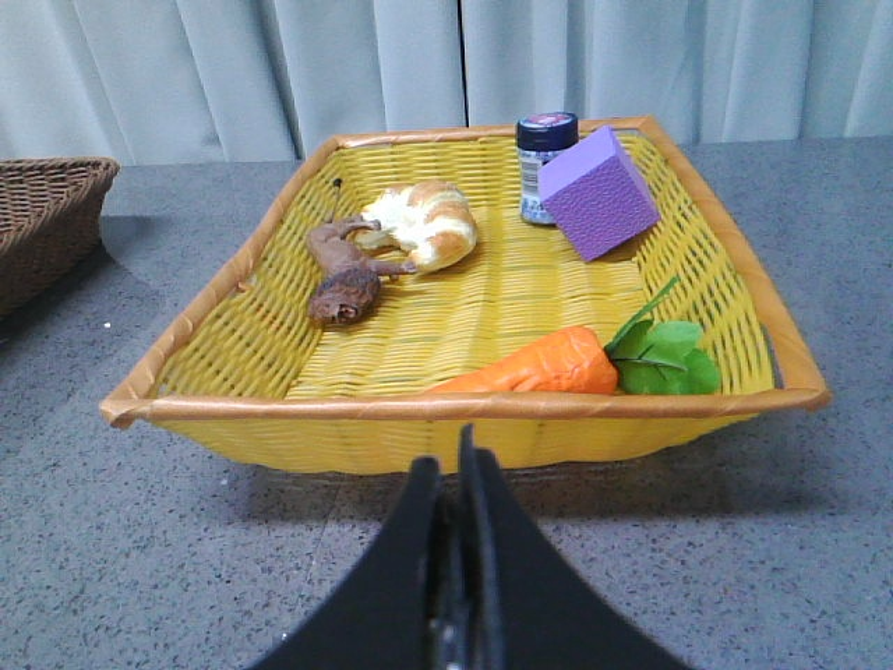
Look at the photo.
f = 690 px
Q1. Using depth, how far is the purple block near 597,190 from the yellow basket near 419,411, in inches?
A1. About 10.0 in apart.

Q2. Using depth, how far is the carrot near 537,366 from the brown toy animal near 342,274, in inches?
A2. About 6.9 in apart.

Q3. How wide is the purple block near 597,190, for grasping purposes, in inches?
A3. Probably around 2.5 in.

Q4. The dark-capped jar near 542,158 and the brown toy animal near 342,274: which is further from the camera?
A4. The dark-capped jar is deeper.

